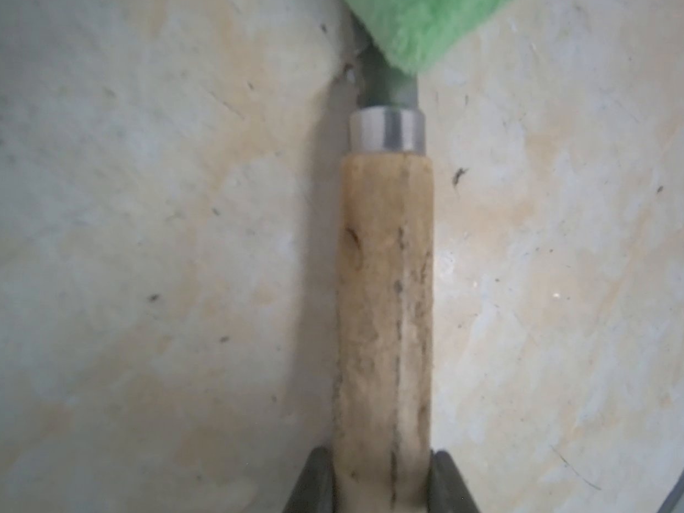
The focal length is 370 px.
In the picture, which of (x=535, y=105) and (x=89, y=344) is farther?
(x=535, y=105)

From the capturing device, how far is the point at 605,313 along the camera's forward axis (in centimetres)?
12.1

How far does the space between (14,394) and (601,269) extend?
0.508 ft

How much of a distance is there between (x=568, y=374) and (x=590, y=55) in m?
0.09

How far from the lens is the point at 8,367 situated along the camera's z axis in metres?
0.07

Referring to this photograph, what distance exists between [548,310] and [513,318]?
0.01m

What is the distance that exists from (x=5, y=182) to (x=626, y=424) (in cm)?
19.3

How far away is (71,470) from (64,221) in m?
0.05

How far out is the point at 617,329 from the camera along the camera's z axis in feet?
0.41

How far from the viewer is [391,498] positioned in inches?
2.89

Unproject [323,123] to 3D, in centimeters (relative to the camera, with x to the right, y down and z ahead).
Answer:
(-0.3, -2.8, 8.2)

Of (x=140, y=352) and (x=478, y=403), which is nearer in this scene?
(x=140, y=352)

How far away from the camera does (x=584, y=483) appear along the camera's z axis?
130 mm

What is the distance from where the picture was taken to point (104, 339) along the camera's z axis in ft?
0.25

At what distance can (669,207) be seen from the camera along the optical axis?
0.404 ft

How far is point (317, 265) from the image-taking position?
8.6 cm

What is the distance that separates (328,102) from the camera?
81mm

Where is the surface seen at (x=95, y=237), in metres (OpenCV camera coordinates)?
(-0.046, -0.003, 0.073)

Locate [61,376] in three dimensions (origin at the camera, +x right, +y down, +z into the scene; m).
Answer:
(-0.053, 0.021, 0.075)

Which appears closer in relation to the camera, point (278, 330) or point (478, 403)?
point (278, 330)

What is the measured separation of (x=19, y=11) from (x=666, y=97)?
169 millimetres
